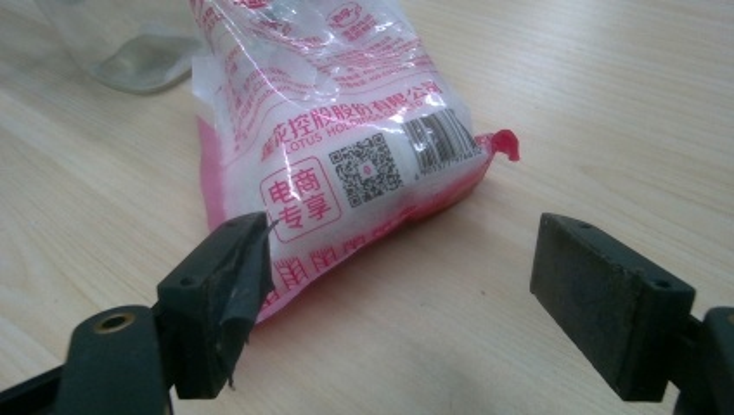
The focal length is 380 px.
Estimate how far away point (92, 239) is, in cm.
17.1
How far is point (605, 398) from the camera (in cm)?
12.8
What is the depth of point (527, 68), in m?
0.248
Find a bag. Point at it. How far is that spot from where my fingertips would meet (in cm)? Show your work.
Where the fingertips would meet: pixel (396, 229), depth ≈ 11.2 cm
Bag: pixel (338, 130), depth ≈ 13.6 cm
Forward = object depth − fingertip depth = 13.6 − 11.2 = 2.4 cm
Right of the fingertips ≈ -1.9 cm
Down from the fingertips ≈ -3.4 cm
Total distance = √(forward² + right² + down²) = √(2.4² + (-1.9)² + (-3.4)²) = 4.6 cm
